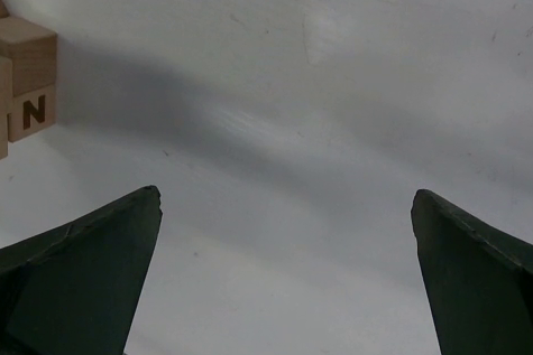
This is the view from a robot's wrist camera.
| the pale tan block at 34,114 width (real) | 1.1 inches |
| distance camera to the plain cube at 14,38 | 8.6 inches |
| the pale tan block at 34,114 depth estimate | 9.8 inches |
